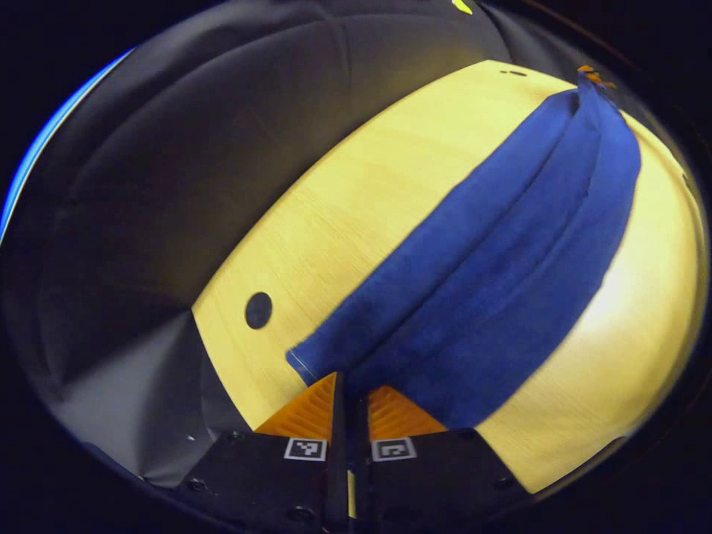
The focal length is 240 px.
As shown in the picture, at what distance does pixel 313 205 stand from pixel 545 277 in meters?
0.26

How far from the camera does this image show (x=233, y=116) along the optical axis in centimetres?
15.5

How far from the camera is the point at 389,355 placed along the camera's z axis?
179 mm

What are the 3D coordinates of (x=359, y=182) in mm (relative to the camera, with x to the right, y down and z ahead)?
(4, -112, 260)

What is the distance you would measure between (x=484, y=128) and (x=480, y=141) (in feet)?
0.11

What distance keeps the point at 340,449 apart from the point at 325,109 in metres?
0.33

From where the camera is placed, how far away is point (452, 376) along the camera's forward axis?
0.15 metres

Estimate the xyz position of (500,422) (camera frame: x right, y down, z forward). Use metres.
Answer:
(0.114, 0.137, 0.120)

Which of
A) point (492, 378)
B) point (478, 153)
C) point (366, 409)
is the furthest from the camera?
point (478, 153)

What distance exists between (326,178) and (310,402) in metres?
0.28

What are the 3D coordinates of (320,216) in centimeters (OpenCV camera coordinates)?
(-4.2, -6.7, 26.8)

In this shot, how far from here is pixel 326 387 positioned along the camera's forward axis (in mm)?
119

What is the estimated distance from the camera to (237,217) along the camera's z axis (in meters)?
0.28

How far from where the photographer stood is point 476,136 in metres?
0.22

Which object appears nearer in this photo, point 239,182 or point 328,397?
point 328,397

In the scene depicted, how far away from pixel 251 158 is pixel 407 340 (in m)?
0.26

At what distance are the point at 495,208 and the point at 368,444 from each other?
21.0 centimetres

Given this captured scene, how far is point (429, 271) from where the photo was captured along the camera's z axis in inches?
7.36

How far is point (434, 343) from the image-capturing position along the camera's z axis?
0.547ft

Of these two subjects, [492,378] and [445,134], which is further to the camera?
[445,134]

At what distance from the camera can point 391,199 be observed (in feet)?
0.77

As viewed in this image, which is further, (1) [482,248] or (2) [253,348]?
(2) [253,348]

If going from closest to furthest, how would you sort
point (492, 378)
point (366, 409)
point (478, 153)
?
point (366, 409) < point (492, 378) < point (478, 153)
